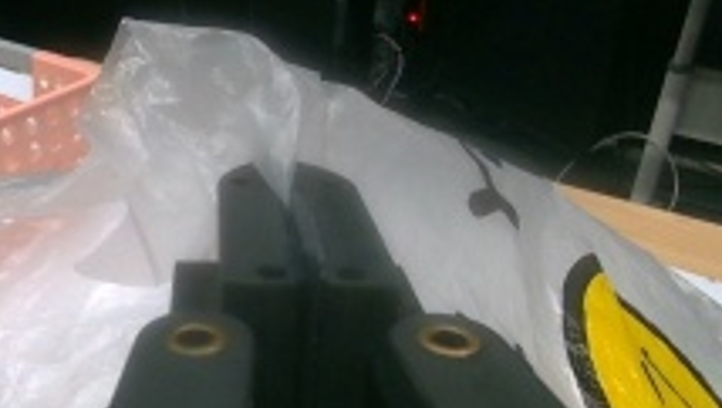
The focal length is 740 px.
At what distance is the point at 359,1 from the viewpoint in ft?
6.54

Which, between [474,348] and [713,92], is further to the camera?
[713,92]

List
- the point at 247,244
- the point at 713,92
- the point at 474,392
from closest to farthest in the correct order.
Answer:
1. the point at 474,392
2. the point at 247,244
3. the point at 713,92

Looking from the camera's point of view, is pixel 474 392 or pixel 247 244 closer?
pixel 474 392

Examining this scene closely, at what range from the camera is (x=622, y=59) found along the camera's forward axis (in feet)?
5.68

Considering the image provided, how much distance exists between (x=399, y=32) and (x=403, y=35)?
13mm

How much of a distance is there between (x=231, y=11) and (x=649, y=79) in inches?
35.65

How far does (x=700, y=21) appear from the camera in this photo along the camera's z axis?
1.49 m

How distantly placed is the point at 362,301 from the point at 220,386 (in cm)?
2.1

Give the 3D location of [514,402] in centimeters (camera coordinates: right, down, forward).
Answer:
(1.3, 1.7, 6.6)

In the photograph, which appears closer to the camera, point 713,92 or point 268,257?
point 268,257

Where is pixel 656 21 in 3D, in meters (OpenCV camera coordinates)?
(0.600, -0.380, 1.660)

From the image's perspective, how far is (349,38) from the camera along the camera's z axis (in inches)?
77.62

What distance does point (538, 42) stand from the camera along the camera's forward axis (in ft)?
6.07

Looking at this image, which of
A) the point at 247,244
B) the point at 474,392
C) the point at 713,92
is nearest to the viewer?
the point at 474,392

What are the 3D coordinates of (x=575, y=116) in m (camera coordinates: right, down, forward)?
(0.489, -0.206, 1.841)

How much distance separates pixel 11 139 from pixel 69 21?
4.139ft

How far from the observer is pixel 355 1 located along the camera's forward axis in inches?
78.44

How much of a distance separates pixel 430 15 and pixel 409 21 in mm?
55

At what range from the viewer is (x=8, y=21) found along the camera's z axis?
4.601ft

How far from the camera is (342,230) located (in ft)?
0.30

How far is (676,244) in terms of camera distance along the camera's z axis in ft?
1.48

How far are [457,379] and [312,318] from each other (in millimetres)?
19
